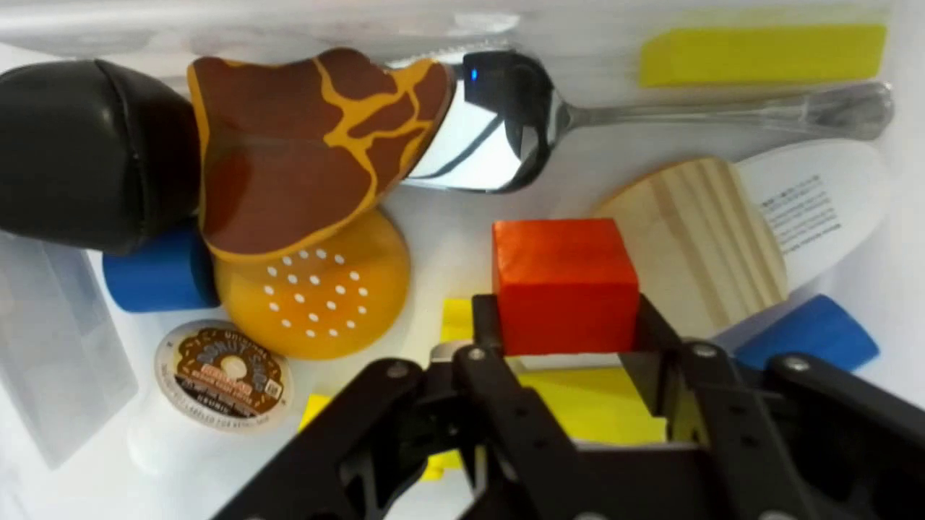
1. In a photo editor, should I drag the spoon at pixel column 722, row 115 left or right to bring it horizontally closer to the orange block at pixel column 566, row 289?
Left.
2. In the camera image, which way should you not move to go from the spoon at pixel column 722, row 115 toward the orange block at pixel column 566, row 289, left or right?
Right.
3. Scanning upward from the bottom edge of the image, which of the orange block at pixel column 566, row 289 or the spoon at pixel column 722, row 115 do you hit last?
The spoon.
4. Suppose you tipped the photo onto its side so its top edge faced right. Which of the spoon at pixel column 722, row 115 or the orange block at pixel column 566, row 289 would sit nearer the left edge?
The orange block.
